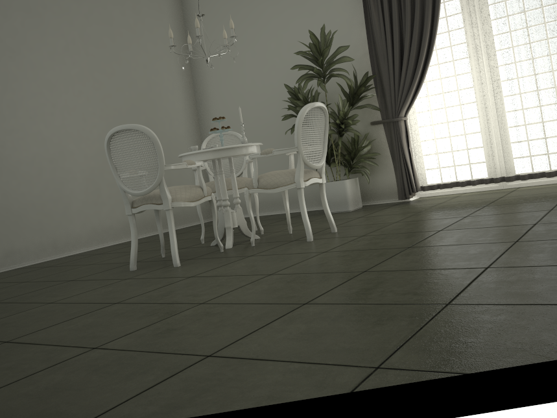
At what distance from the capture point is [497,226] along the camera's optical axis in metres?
3.74

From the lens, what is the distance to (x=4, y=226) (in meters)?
5.77

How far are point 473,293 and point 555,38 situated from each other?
4302 mm

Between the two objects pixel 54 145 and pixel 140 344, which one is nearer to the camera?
pixel 140 344

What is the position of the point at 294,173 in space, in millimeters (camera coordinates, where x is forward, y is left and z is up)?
(4517, -123, 280)

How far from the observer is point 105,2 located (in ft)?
22.8

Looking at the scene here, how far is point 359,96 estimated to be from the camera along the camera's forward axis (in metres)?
6.31

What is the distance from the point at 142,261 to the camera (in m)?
4.82

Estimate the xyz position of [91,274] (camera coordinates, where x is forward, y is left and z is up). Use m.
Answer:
(4.50, 1.44, -0.49)

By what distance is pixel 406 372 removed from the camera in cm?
154

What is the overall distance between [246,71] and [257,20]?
69 cm

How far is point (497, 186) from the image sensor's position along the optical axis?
6258 mm

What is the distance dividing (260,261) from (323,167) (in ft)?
4.06

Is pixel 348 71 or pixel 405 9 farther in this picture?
pixel 348 71

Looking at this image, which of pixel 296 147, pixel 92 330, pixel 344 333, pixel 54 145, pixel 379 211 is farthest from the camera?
pixel 54 145

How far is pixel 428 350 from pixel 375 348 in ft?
0.55

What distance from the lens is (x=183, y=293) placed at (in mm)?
3123

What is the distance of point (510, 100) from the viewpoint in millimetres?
5728

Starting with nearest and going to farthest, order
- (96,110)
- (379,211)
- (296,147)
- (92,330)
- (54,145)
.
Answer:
(92,330)
(296,147)
(379,211)
(54,145)
(96,110)

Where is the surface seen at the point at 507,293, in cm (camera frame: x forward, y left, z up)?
(214, -85, -31)

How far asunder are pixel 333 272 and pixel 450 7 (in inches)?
161

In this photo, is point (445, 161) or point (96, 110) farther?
point (96, 110)

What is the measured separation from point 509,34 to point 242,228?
3.39 metres
